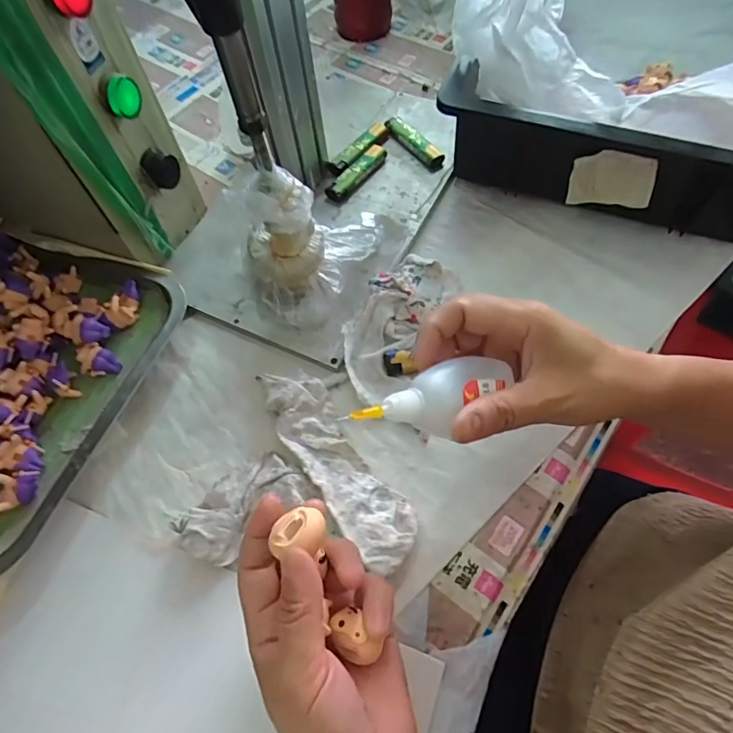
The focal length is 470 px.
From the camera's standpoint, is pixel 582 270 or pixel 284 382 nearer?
pixel 284 382

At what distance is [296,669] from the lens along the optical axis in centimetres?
21.4

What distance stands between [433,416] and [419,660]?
0.16m

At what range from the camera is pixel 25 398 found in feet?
1.18

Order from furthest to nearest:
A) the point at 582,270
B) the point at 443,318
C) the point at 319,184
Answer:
the point at 319,184, the point at 582,270, the point at 443,318

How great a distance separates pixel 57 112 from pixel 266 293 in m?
0.18

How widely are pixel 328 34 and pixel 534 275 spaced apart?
46.3 centimetres

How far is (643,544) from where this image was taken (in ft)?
1.22

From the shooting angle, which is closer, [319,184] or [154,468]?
[154,468]

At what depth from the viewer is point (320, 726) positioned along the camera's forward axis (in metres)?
0.21

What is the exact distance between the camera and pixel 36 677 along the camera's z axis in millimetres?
302

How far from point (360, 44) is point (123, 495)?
0.60m

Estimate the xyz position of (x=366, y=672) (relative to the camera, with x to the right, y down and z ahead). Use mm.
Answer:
(0, 158, 243)

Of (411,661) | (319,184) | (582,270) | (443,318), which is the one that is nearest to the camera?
(443,318)

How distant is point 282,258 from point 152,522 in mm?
222

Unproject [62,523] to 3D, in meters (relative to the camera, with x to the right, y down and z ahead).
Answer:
(-0.219, 0.113, 0.340)

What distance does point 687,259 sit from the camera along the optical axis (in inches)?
16.43

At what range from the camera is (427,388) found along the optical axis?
0.821ft

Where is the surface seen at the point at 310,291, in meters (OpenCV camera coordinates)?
(-0.048, -0.064, 0.404)

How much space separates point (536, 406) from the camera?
0.25 meters

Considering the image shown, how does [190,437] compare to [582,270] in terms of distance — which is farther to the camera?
[582,270]

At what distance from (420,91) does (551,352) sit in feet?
1.46

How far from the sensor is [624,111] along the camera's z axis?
14.53 inches
